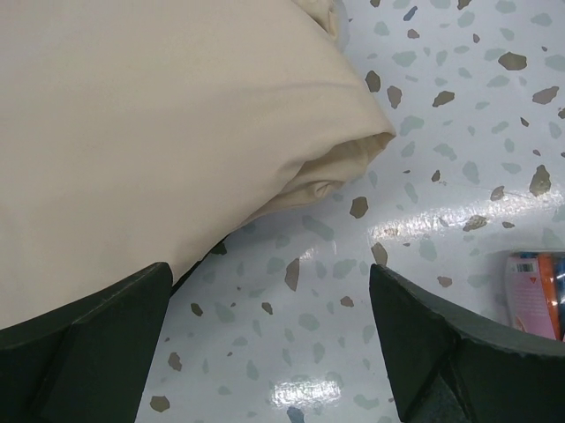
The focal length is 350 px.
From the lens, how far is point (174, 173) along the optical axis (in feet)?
0.536

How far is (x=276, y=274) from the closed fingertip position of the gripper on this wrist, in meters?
0.152

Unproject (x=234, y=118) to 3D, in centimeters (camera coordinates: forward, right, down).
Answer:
(16.8, -2.6, -4.7)

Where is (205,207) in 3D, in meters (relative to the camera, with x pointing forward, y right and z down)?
(0.160, -0.038, -0.003)

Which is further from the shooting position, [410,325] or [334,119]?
[334,119]

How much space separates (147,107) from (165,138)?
0.067ft

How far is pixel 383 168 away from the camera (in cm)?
29.1

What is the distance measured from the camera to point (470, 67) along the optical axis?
0.287 meters

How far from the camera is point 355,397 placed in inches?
10.73

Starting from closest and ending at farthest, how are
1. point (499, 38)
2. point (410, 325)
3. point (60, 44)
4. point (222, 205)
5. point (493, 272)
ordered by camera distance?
point (410, 325), point (222, 205), point (60, 44), point (493, 272), point (499, 38)

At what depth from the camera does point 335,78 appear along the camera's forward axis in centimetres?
17.2

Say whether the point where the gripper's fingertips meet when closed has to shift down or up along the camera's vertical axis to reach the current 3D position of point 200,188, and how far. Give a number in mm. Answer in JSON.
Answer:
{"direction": "up", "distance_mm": 37}

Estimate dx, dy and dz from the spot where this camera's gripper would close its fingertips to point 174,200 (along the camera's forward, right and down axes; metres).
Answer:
(0.013, -0.045, -0.031)

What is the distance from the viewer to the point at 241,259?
1.002 ft

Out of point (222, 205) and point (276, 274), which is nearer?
point (222, 205)

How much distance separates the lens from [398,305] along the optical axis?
0.111 meters

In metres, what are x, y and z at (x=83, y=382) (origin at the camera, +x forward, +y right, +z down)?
(0.083, -0.050, 0.041)

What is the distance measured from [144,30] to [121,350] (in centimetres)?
16.5

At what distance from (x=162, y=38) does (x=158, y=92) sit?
0.033 m

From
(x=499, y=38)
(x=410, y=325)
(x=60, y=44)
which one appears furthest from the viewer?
(x=499, y=38)

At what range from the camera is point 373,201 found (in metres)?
0.289

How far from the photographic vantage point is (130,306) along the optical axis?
0.108 m

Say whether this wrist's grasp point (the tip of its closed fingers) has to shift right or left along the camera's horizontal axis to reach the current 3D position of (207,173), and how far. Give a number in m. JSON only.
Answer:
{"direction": "left", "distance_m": 0.030}

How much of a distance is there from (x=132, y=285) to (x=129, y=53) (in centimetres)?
13.3

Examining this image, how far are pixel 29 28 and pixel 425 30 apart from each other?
11.52 inches

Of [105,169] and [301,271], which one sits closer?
[105,169]

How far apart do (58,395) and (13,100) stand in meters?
0.171
